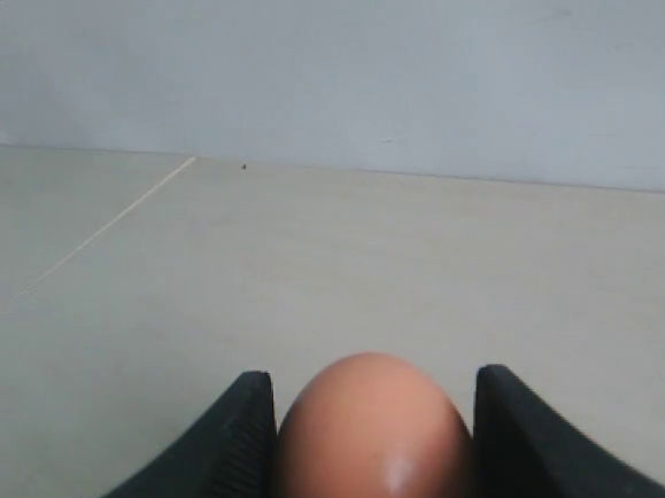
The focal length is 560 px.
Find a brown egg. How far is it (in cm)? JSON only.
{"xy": [376, 475], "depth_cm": 9.6}
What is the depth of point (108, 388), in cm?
42.8
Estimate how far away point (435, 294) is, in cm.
37.1
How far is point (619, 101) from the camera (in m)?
0.341
